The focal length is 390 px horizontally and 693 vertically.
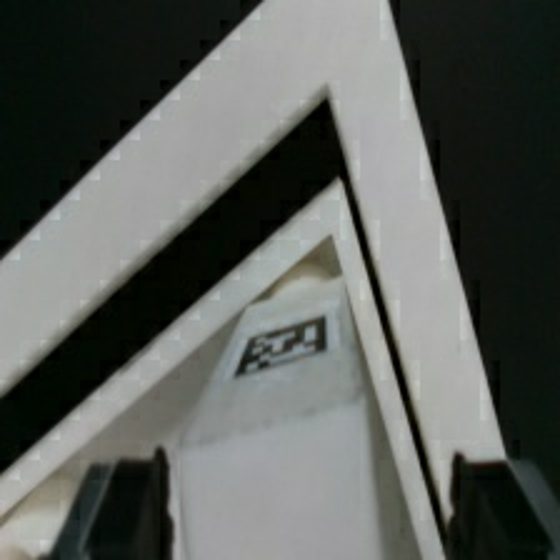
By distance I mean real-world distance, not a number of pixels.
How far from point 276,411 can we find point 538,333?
0.386 feet

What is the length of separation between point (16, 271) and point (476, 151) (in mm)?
152

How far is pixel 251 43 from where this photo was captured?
111 mm

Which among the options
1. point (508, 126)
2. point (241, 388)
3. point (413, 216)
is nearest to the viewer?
point (241, 388)

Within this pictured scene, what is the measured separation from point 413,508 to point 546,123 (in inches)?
3.31

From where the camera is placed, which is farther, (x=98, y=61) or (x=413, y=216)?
(x=98, y=61)

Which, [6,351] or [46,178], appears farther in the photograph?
[46,178]

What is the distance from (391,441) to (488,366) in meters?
0.048

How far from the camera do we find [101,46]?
0.145 m

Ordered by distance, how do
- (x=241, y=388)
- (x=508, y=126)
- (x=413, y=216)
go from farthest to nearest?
(x=508, y=126)
(x=413, y=216)
(x=241, y=388)

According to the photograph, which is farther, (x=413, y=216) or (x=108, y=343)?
(x=108, y=343)

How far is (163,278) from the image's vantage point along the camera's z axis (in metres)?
0.144

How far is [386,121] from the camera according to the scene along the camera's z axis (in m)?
0.109

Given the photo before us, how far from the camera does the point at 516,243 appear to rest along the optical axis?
0.445 feet

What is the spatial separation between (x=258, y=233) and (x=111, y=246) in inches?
1.87

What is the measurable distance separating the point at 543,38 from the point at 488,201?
0.034m

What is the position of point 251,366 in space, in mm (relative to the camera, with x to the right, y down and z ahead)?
(-7, 10, 80)

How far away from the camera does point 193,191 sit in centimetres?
11.6

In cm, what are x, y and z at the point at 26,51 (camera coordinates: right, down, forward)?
(-9.7, -4.7, 14.8)

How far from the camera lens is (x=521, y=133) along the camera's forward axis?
0.132 m

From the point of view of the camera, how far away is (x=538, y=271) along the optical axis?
5.34 inches

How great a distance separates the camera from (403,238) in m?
0.111

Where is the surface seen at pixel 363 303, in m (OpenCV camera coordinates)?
(0.023, 0.005, 0.114)
